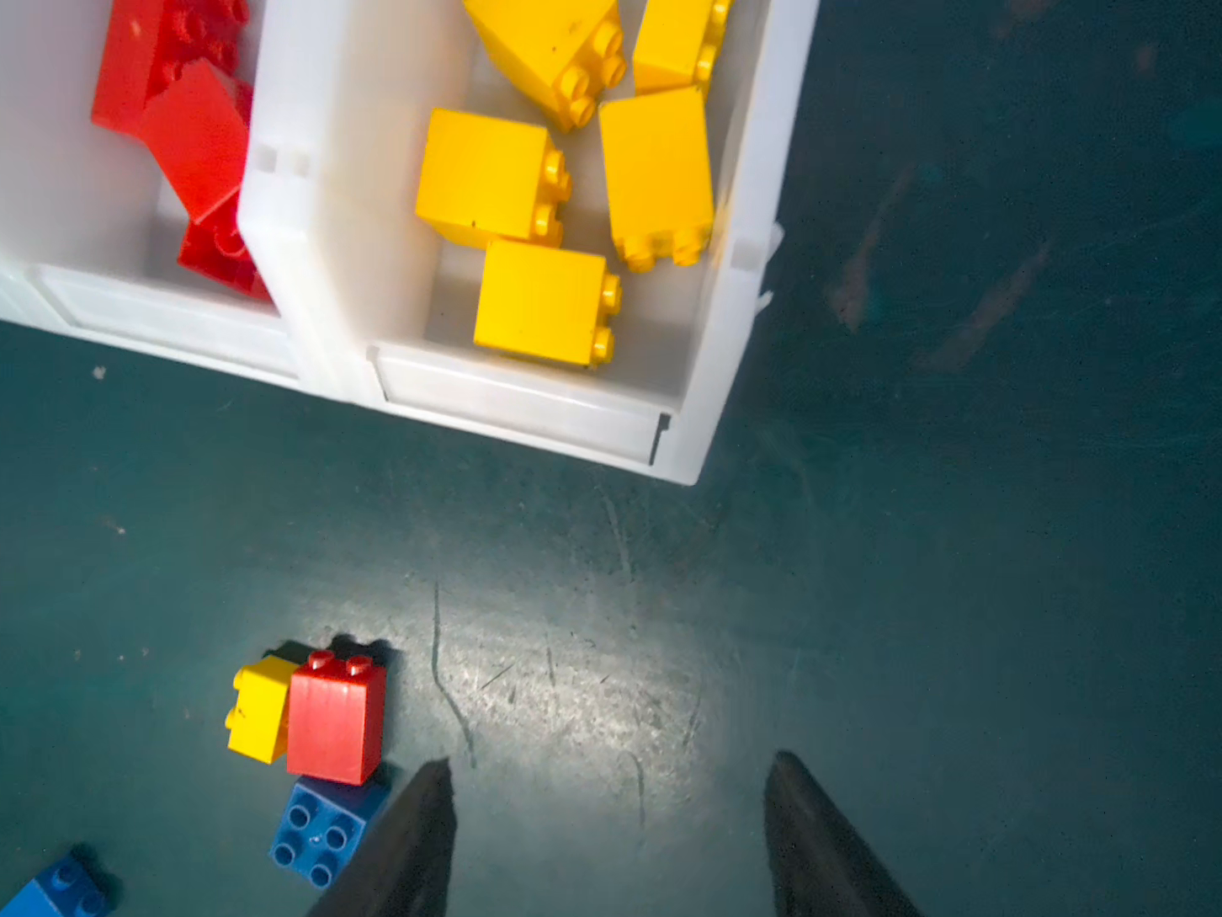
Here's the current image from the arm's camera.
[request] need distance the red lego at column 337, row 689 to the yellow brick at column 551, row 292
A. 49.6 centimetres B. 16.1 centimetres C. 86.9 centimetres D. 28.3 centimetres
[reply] B.
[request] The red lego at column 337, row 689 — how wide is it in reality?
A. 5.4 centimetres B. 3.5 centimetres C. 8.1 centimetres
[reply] B.
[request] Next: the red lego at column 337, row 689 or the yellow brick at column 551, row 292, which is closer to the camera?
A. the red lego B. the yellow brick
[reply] B.
